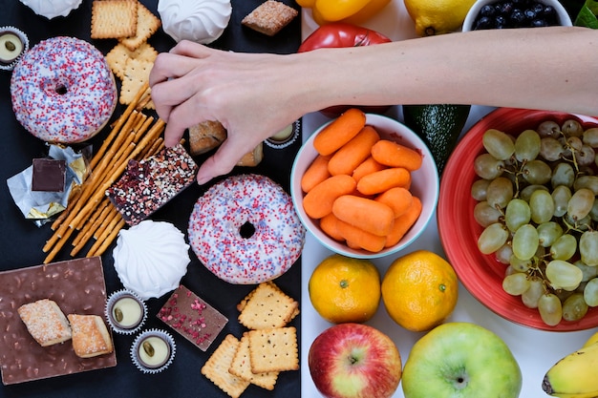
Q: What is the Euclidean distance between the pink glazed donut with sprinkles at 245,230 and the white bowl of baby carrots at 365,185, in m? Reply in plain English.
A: The white bowl of baby carrots at 365,185 lies at a distance from the pink glazed donut with sprinkles at 245,230 of about 0.127 m.
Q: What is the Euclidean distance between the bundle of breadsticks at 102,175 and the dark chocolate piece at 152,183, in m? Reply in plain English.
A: The dark chocolate piece at 152,183 lies at a distance from the bundle of breadsticks at 102,175 of about 0.044 m.
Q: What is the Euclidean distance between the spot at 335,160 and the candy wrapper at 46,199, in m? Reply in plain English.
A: The candy wrapper at 46,199 lies at a distance from the spot at 335,160 of about 0.229 m.
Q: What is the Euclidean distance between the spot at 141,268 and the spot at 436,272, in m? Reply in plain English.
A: The spot at 436,272 lies at a distance from the spot at 141,268 of about 0.221 m.
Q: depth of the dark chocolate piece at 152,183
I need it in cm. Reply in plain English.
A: The distance between the lens and the dark chocolate piece at 152,183 is 84.7 cm.
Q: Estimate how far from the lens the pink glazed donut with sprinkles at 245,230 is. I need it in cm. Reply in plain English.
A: The estimated depth of the pink glazed donut with sprinkles at 245,230 from the camera is 87.2 cm.
